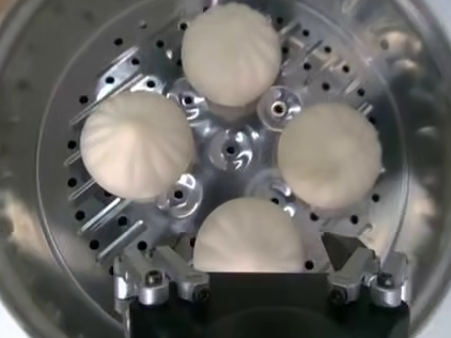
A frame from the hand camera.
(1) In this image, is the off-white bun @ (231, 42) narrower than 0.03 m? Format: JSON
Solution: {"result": false}
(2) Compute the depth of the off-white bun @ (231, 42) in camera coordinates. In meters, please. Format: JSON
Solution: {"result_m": 0.237}
